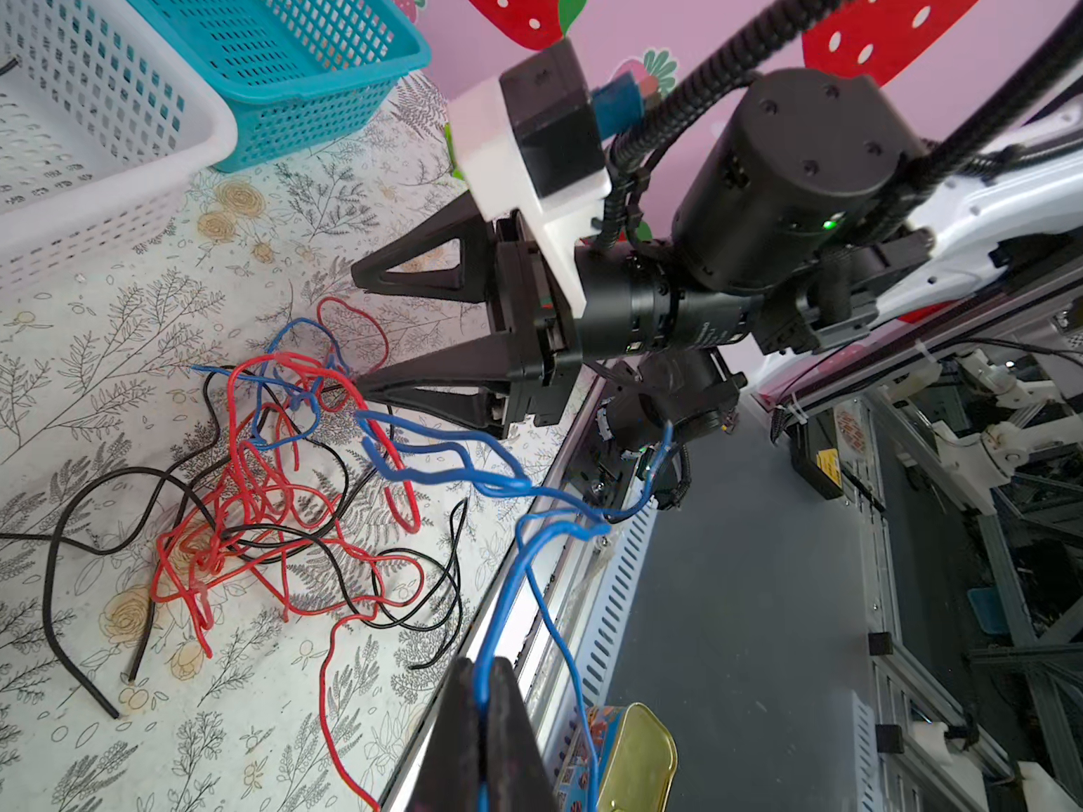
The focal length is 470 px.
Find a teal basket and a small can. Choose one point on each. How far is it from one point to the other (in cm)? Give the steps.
Teal basket: at (300, 43), depth ~ 51.9 cm
Small can: at (632, 740), depth ~ 34.2 cm
Gap across the image ~ 67.5 cm
Depth gap = 51.9 - 34.2 = 17.7 cm
Straight-line distance = sqrt(gap across the image**2 + depth gap**2) = sqrt(67.5**2 + 17.7**2) = 69.8 cm
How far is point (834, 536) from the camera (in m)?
0.68
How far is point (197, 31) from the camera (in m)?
0.46
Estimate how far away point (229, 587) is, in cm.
29.2
